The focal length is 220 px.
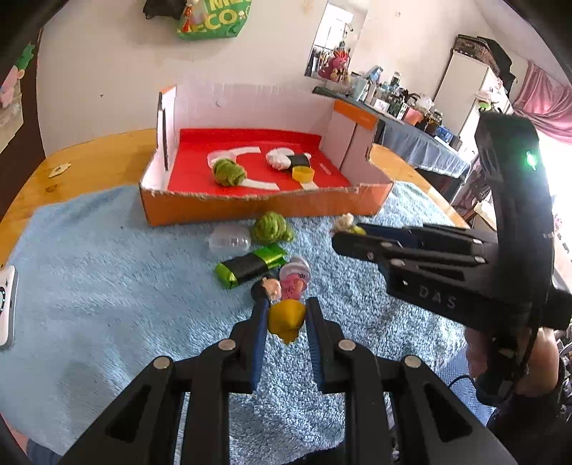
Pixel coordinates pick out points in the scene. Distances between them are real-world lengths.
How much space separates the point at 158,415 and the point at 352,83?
1.504 metres

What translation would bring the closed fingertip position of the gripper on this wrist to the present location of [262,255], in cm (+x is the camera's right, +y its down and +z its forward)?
(-2.0, -2.9, 5.5)

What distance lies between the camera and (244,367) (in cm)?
7.0

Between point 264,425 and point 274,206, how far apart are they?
0.181m

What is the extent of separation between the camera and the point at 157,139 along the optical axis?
198mm

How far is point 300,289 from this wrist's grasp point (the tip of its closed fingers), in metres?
0.013

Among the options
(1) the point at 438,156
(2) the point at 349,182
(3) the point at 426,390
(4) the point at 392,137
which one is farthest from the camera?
(1) the point at 438,156

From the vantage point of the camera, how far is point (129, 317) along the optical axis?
0.422ft

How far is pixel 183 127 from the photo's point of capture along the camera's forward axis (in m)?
0.290

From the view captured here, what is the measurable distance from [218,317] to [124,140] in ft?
1.385

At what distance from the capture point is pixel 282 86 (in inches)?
42.68

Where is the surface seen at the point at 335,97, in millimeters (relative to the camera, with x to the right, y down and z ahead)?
(272, -851, 1002)

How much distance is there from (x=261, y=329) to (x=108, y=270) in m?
0.158

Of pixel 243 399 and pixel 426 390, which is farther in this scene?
pixel 243 399

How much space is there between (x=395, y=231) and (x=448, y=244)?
0.046 metres

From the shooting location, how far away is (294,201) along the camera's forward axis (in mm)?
205

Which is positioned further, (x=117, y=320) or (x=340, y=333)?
(x=117, y=320)

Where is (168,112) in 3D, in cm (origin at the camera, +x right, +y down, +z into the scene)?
(-15.8, -18.2, 22.1)

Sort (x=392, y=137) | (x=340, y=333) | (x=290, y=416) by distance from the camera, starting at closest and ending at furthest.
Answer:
(x=340, y=333)
(x=290, y=416)
(x=392, y=137)

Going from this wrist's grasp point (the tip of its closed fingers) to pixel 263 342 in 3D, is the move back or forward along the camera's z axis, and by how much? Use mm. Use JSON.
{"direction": "back", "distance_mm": 40}

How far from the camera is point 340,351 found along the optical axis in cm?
7.3

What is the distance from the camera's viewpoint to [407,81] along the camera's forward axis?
117.3 cm

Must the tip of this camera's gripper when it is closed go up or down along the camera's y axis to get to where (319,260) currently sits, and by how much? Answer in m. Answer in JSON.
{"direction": "up", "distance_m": 0.023}

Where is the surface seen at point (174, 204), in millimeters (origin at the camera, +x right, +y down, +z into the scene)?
(-98, -38, 171)

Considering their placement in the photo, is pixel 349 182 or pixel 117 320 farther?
pixel 349 182

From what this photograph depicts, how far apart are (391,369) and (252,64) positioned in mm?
1402

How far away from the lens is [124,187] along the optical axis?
215 millimetres
